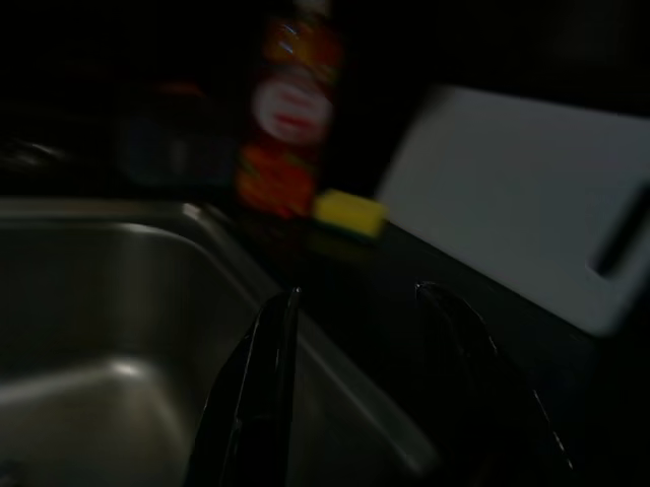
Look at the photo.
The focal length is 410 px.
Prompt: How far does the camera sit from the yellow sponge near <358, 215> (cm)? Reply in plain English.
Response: From the lens, the yellow sponge near <358, 215> is about 45.8 centimeters away.

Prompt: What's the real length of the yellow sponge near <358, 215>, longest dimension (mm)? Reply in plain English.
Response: Judging from the image, the yellow sponge near <358, 215> is about 78 millimeters long.

